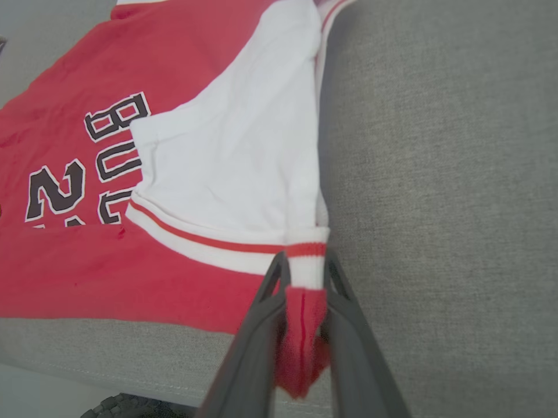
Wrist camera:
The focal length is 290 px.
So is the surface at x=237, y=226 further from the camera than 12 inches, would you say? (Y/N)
N
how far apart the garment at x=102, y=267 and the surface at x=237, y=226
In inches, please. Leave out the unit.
4.1
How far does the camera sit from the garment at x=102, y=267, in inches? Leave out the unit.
7.0
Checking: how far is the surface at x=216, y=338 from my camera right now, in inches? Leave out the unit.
6.1
